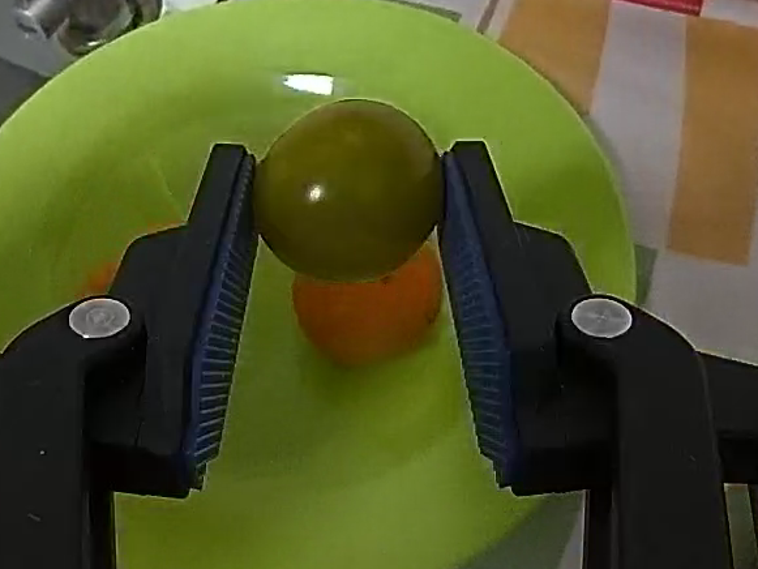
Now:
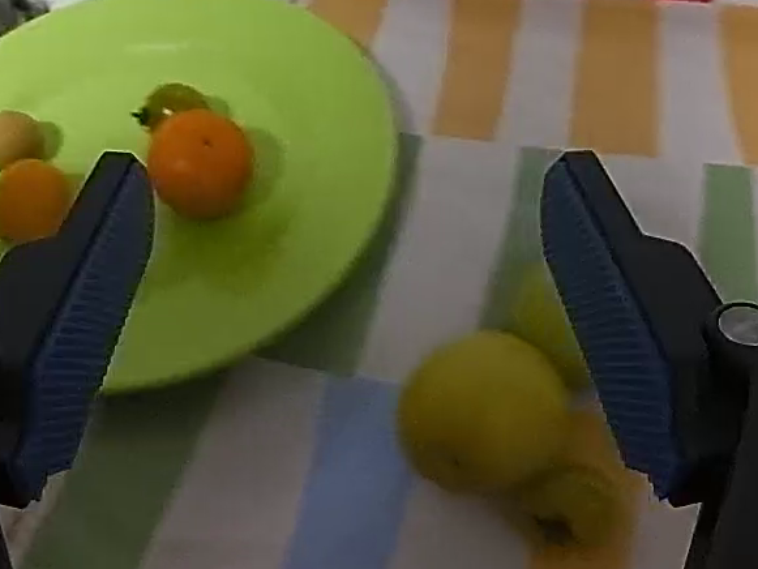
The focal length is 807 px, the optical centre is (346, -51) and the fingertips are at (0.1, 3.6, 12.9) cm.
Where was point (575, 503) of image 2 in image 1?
out of view
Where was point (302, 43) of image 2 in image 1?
[504, 103]
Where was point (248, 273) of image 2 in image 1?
[420, 424]
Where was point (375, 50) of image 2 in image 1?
[592, 111]
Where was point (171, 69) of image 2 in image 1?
[319, 103]
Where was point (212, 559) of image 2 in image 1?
out of view
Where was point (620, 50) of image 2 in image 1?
out of view
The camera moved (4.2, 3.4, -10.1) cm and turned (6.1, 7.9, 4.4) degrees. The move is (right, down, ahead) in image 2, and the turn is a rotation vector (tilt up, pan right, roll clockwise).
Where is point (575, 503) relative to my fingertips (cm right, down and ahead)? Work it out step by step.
Match in image 1: out of view, so can't triangulate
Depth by eye ≈ 17.4 cm
Right of the camera ≈ 6.2 cm
Down from the camera ≈ 15.0 cm
From the fingertips = (right, down, depth) - fingertips = (6.2, 15.0, 17.4) - (0.1, 3.6, 12.9) = (6.1, 11.4, 4.5) cm
Between the fingers? no
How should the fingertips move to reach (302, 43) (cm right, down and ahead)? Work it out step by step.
Match in image 1: (504, 103)
Lens distortion: small
Corrected for the turn = (504, 103) rotated by (-6.1, -7.9, -4.4) degrees = (408, 182)
Shift in y = 182 - 43 = 139 px
Pixels from centre = 182 - (-51) = 233 px
Depth = (focal length · move down - pixels from centre · move ahead) / shift = (807 · 3.4 - 233 · (-10.1)) / 139 = (2743.8 - (-2353.3)) / 139 = 5097.1 / 139 = 36.7 cm
Right of the camera = (x - centre x) · depth / focal length = (302 - 346) · 36.7 / 807 = -2.0 cm
Down from the camera = (y - centre y) · depth / focal length = (43 - (-51)) · 36.7 / 807 = 4.3 cm
From the fingertips = (right, down, depth) - fingertips = (-2.0, 4.3, 36.7) - (0.1, 3.6, 12.9) = (-2.1, 0.7, 23.8) cm
Between the fingers? no
